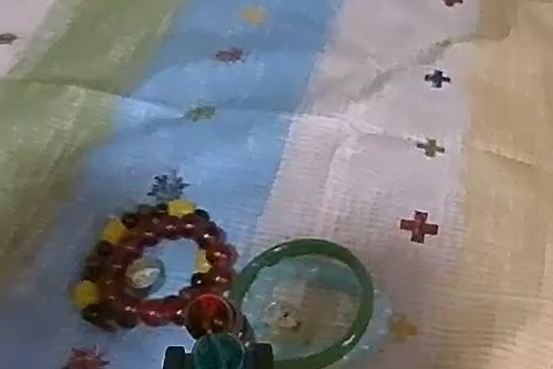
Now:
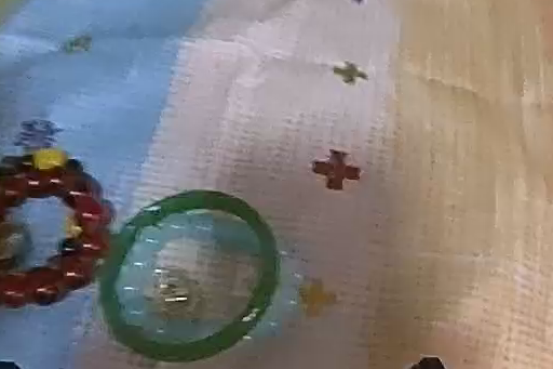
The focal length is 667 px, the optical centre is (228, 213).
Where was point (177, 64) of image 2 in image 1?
[288, 135]
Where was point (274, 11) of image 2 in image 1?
[367, 93]
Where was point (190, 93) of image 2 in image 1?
[298, 160]
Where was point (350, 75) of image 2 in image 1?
[430, 149]
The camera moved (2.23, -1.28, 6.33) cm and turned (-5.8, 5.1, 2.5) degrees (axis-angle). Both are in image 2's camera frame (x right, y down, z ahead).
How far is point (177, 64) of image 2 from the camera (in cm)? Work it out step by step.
In image 1: (288, 135)
Lens distortion: small
Corrected for the turn = (288, 135) rotated by (5.8, -5.1, -2.5) degrees = (224, 65)
Parallax in x = 224 - 177 = 47 px
Pixels from centre = 224 - 228 = -4 px
Depth = (focal length · move right - pixels from centre · move ahead) / parallax = (667 · 2.23 - (-4) · 6.33) / 47 = (1487.41 - (-25.32)) / 47 = 1512.73 / 47 = 32.2 cm
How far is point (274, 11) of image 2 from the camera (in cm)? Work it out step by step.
In image 1: (367, 93)
Lens distortion: too large to triangulate
Depth ≈ 34.1 cm
